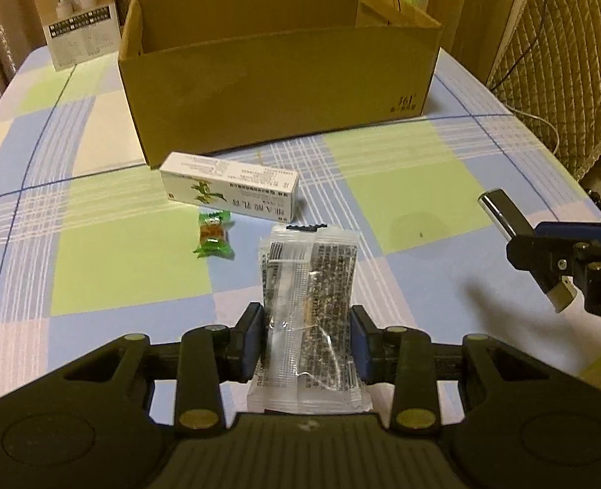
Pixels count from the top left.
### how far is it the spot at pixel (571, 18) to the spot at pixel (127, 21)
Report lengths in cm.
92.7 centimetres

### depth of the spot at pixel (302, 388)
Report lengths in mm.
135 millimetres

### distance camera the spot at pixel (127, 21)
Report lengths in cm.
31.6 centimetres

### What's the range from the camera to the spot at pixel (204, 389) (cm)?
7.3 centimetres

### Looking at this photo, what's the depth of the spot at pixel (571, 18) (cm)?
58.3 centimetres

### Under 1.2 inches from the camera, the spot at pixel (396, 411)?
no

